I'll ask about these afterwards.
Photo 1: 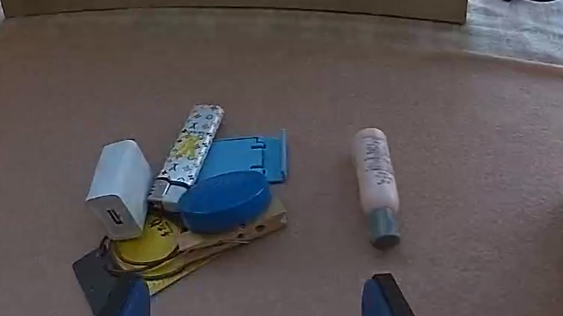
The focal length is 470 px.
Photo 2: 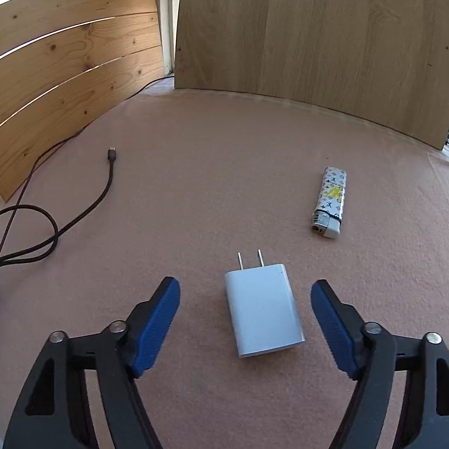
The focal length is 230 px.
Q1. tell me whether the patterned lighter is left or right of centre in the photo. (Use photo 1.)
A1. left

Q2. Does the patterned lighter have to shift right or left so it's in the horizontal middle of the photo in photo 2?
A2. left

